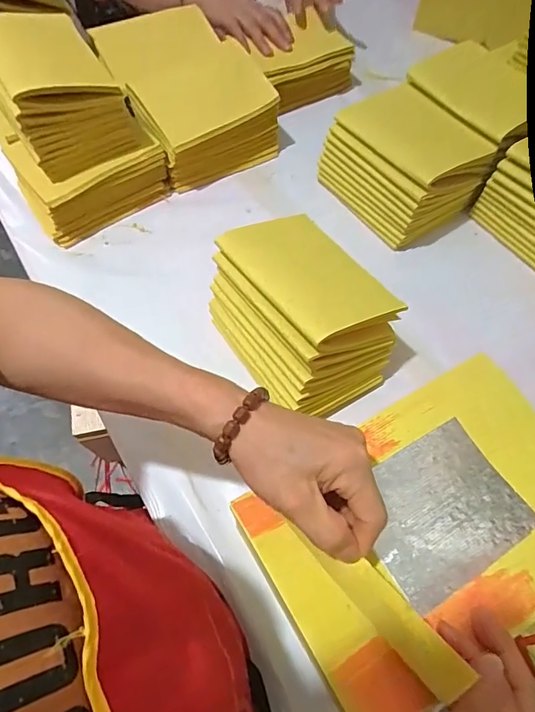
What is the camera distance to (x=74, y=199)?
1.887 feet

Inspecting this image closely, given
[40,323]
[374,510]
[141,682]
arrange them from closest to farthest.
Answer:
[141,682], [374,510], [40,323]

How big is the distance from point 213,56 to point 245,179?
18.7cm

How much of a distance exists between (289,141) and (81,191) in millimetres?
314

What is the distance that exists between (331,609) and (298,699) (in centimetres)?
7.9

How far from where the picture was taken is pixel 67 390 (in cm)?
29.2

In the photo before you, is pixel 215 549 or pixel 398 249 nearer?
pixel 215 549

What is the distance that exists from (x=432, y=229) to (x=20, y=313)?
0.505 meters

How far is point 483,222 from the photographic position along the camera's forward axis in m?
0.627

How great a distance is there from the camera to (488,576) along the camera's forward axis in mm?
296

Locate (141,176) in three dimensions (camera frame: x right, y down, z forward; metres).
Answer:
(-0.163, -0.232, 0.611)

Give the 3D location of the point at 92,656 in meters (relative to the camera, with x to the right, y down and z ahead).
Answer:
(-0.063, 0.109, 0.171)

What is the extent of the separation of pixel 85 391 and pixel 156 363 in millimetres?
47

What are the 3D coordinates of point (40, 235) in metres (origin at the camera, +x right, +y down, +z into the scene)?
(-0.293, -0.156, 0.611)

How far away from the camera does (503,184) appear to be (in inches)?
22.85

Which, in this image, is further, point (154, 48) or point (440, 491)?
point (154, 48)

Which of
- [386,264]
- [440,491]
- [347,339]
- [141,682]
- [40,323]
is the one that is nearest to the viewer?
[141,682]

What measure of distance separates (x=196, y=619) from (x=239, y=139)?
0.587 meters

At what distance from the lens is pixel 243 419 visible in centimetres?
26.5

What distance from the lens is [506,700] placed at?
0.240 metres

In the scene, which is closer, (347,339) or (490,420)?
(490,420)

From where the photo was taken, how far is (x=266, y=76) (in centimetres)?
70.1

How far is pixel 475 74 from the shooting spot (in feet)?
2.090
